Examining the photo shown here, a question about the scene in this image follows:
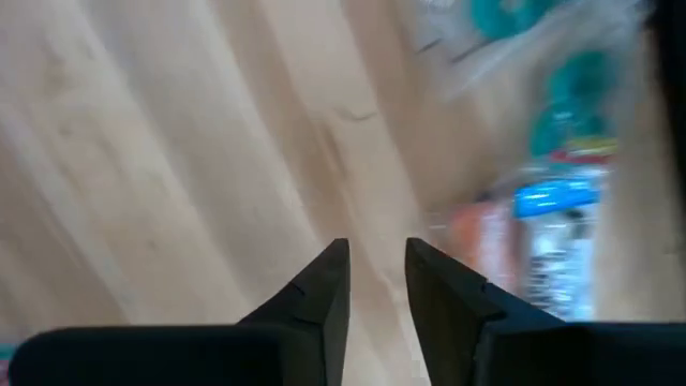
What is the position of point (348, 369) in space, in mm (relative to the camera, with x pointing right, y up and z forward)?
(-1, -86, 169)

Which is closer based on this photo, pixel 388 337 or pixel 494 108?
pixel 494 108

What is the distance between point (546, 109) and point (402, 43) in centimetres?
6.0

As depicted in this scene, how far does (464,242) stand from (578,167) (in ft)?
0.174

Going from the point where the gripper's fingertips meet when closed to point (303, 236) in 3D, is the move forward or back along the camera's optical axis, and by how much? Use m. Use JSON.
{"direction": "forward", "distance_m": 0.040}

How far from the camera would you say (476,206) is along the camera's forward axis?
0.143m

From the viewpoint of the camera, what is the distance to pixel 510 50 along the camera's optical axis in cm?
12.5

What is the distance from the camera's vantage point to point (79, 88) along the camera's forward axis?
0.441 ft

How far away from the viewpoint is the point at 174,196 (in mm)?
146

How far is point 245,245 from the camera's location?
0.497ft

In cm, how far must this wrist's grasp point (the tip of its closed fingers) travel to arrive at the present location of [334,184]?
4.3

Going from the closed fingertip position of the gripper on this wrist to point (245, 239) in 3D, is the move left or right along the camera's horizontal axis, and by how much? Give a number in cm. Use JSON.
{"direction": "left", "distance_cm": 5.6}

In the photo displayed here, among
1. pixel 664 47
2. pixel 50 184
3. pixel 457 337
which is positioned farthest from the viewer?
pixel 50 184

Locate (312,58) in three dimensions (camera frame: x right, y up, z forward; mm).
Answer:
(-14, 50, 129)

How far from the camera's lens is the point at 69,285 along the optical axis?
0.160 meters

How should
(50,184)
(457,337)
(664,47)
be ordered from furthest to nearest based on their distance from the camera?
(50,184)
(664,47)
(457,337)

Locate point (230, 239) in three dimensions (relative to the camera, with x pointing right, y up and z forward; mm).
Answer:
(-52, -20, 151)

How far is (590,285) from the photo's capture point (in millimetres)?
151

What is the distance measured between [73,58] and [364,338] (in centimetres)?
16.8

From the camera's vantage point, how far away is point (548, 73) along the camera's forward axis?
4.99 inches

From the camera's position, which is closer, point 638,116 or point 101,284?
point 638,116

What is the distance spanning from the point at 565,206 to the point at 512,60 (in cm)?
6.2

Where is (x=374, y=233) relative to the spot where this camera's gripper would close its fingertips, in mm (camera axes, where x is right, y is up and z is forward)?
(0, 2, 39)

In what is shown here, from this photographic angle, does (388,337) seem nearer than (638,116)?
No

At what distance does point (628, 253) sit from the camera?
0.147 metres

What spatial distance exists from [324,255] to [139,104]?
10.2 centimetres

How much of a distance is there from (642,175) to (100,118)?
0.713 feet
